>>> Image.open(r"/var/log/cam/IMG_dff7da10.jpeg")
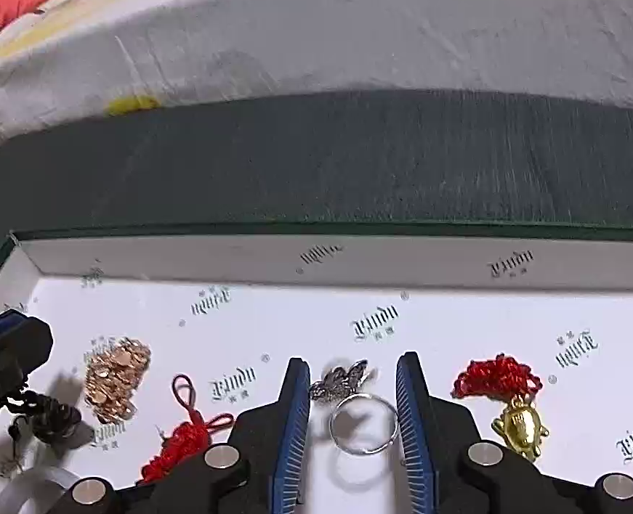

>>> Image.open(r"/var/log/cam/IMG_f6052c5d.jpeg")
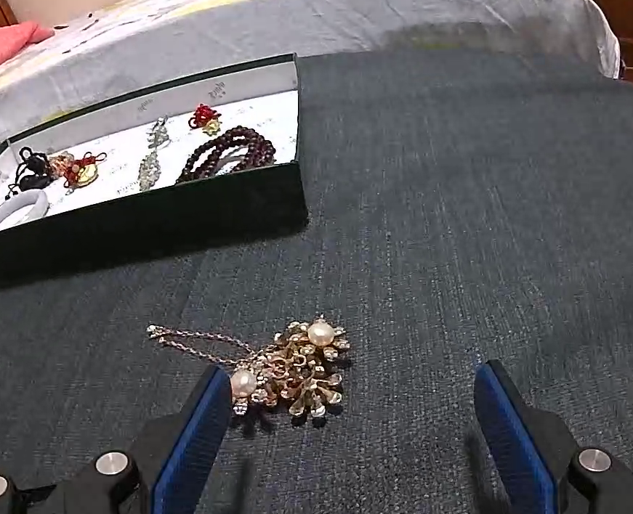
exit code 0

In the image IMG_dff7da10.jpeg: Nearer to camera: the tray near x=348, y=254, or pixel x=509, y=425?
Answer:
pixel x=509, y=425
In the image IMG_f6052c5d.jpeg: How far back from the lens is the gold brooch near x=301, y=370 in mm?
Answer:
153
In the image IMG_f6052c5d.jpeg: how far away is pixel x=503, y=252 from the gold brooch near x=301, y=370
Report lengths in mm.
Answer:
106
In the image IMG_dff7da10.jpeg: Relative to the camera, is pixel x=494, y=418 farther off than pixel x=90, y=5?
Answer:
no
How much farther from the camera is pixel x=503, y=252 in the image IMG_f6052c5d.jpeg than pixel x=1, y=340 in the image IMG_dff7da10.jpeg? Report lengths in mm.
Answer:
64
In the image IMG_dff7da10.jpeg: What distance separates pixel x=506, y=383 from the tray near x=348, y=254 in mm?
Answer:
74
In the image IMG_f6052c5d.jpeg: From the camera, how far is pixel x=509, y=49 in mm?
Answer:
517
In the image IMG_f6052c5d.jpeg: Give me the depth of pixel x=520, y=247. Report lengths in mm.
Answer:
190
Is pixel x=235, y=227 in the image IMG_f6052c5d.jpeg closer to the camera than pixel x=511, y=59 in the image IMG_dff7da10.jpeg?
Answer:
yes
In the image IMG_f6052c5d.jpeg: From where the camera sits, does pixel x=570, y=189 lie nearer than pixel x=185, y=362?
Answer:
no
